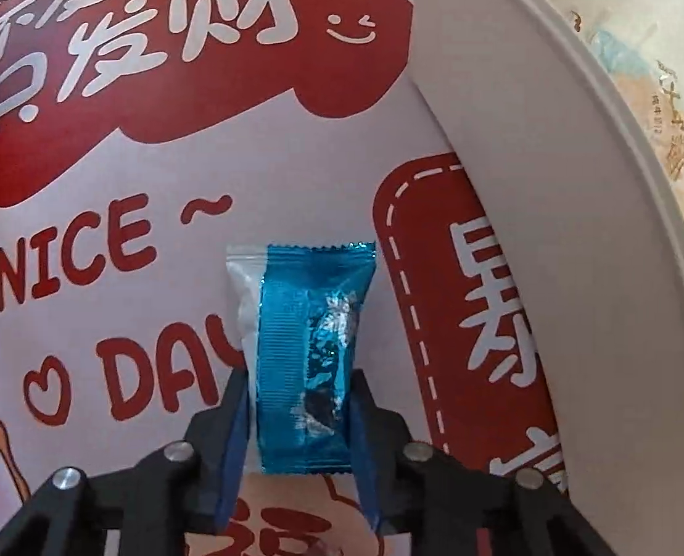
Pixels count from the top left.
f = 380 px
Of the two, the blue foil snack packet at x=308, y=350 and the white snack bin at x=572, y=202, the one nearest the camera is the white snack bin.
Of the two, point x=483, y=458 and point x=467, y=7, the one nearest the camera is point x=467, y=7.
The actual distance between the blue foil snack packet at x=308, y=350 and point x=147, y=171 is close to 9.7 centimetres.
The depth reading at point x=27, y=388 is 11.2 centimetres.
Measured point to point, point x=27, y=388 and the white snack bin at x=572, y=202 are 20.5 centimetres apart.
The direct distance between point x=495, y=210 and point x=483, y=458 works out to 9.2 centimetres.
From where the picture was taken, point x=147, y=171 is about 13.4 centimetres away.
